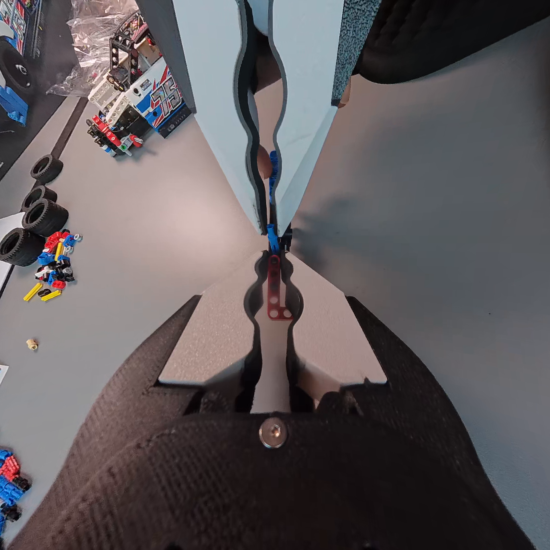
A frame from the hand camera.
From the lens, point (176, 358) is about 0.070 m away.
In camera coordinates, point (540, 51) has a depth of 0.171 m.
The distance from the camera to point (199, 393) is 0.062 m.
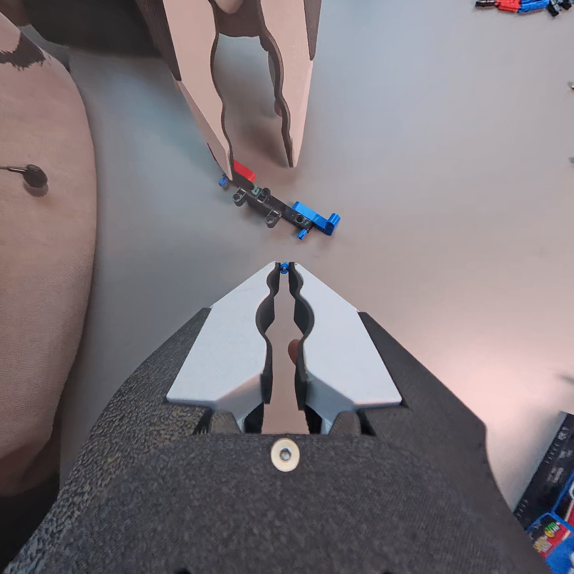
From the lens, point (567, 276) is about 0.184 m away.
In camera coordinates, point (181, 70) has a depth of 0.140 m.
The distance from the camera to point (227, 410) is 0.065 m.
